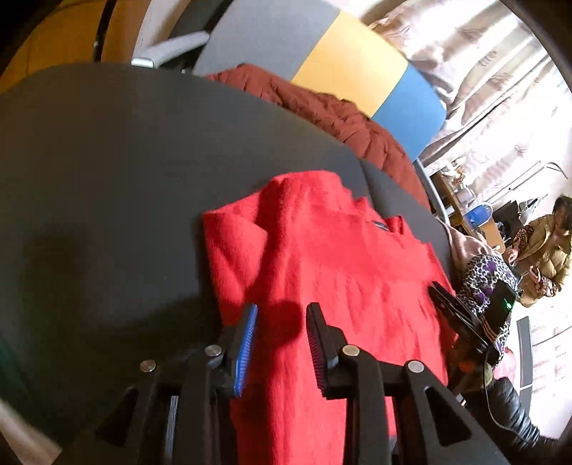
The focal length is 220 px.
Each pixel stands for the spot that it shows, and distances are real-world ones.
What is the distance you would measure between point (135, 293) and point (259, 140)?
24.1cm

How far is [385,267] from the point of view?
222mm

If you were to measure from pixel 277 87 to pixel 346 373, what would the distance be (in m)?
0.658

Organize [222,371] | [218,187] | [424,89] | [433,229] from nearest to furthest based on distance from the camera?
[222,371] → [218,187] → [433,229] → [424,89]

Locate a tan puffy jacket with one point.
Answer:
(547,247)

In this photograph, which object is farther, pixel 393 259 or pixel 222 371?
pixel 393 259

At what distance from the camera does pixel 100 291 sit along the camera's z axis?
0.378 ft

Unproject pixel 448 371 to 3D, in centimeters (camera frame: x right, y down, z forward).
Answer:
(26.2, 19.3, 22.9)

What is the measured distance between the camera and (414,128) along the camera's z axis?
32.02 inches

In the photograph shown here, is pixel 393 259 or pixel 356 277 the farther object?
pixel 393 259

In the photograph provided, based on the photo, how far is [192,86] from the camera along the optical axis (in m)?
0.265

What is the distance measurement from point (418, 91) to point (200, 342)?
3.879 ft

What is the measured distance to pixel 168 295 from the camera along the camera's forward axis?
142mm

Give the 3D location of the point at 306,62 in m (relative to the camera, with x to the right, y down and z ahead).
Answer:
(0.095, -0.701, 0.610)

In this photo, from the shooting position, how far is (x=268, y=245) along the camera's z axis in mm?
156

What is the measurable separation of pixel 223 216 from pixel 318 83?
2.747 ft

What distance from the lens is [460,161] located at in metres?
1.109

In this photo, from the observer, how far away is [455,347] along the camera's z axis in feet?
0.758
